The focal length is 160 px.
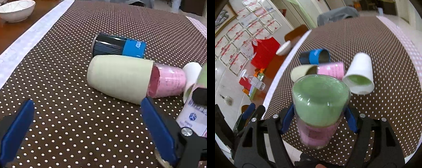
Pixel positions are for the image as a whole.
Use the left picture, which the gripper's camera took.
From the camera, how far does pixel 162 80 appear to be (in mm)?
250

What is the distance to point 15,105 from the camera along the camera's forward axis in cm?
24.4

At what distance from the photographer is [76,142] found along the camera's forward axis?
215 millimetres

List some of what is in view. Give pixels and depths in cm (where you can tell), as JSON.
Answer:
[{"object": "cream cup", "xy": [119, 78], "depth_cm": 24.1}, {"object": "blue-black cup", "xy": [119, 45], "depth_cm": 30.8}, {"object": "pink cup", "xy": [170, 81], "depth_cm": 25.5}, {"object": "white bowl", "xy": [16, 10]}]

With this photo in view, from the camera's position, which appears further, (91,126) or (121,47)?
(121,47)

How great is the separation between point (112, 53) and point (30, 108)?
0.760 ft

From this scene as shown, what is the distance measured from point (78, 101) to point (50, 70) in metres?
0.104

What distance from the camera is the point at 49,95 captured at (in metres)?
0.272

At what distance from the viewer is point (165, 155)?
0.078 m

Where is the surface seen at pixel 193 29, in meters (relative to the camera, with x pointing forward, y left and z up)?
(0.567, -0.392, 0.210)

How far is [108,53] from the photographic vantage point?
0.313 meters

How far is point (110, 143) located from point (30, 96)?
0.160m

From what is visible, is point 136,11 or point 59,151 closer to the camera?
point 59,151

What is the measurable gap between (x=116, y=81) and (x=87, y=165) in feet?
0.430

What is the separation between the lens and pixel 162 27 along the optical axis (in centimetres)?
54.0

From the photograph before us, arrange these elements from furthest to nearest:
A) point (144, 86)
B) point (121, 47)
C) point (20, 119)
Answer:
point (121, 47), point (144, 86), point (20, 119)

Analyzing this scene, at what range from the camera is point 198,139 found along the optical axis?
0.073m

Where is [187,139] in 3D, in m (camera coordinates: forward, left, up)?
(0.074, -0.045, -0.031)
